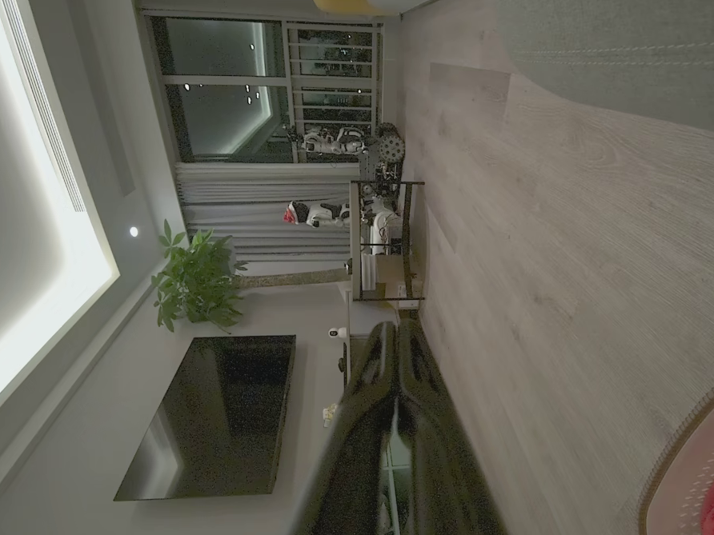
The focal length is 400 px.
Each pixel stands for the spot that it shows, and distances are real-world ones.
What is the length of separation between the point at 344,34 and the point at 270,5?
67.0 centimetres

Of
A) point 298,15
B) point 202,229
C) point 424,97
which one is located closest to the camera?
point 424,97

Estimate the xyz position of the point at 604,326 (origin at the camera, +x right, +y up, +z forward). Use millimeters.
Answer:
(480, -116, 735)

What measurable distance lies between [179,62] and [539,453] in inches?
166.75

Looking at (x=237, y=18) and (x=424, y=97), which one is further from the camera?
(x=237, y=18)

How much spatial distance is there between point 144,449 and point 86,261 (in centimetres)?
192.1

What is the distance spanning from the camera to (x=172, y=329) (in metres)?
3.404

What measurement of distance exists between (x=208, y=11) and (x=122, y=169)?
1.569m

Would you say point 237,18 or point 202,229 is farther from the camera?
point 202,229

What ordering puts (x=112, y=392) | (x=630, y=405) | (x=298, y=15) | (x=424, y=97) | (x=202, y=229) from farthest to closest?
(x=202, y=229), (x=298, y=15), (x=112, y=392), (x=424, y=97), (x=630, y=405)

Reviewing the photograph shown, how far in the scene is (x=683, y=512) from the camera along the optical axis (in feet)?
1.360

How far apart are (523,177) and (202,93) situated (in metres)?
3.726

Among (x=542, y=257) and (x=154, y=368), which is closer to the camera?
(x=542, y=257)

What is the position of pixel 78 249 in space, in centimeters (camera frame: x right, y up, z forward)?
(-231.2, 14.6, 352.9)

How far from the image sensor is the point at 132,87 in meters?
3.587

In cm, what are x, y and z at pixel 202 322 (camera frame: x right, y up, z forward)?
(-126.5, -45.9, 342.6)

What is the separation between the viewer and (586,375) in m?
0.795

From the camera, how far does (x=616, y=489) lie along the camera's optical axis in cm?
70.2

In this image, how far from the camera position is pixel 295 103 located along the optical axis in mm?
3933

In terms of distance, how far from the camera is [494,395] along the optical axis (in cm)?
136.6

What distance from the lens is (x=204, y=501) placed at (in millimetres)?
2110

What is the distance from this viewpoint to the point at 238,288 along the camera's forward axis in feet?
11.157

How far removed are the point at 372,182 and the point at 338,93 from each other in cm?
97.1
